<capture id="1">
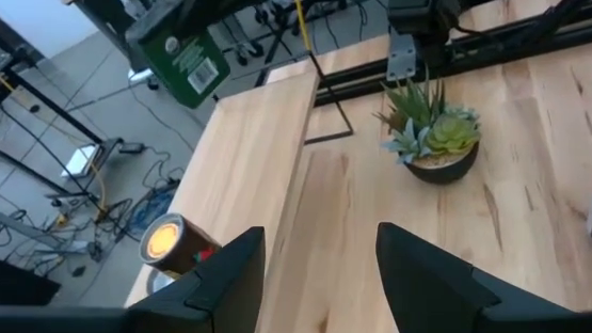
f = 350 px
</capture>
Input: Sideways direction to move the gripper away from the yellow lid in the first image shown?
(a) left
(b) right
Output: b
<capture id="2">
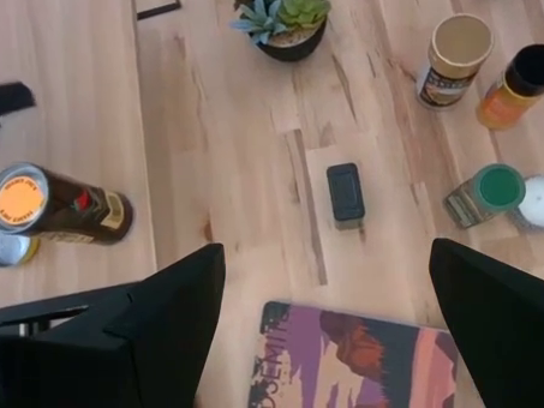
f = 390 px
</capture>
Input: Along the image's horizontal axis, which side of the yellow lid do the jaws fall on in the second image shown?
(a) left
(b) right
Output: b
